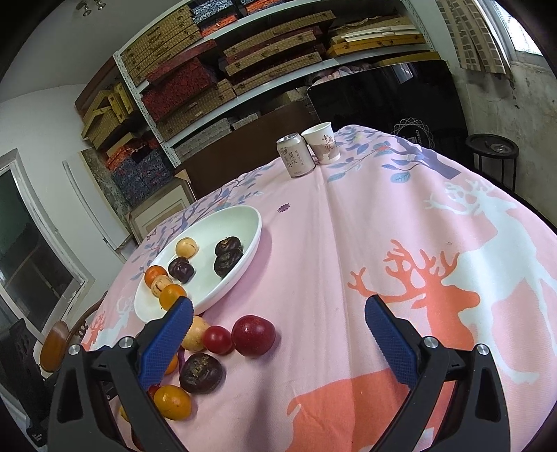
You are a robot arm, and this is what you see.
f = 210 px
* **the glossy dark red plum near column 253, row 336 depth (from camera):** 0.160 m
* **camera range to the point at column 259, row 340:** 0.160 m
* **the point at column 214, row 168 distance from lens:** 1.205 m
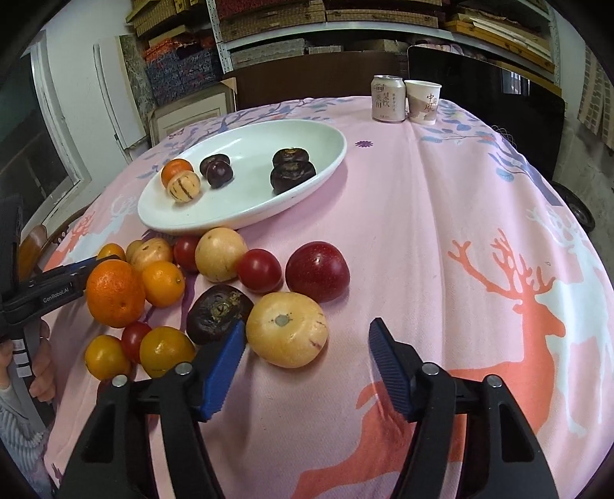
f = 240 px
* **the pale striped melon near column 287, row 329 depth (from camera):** 0.110 m
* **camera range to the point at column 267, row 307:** 0.118 m
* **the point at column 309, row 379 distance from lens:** 0.118 m
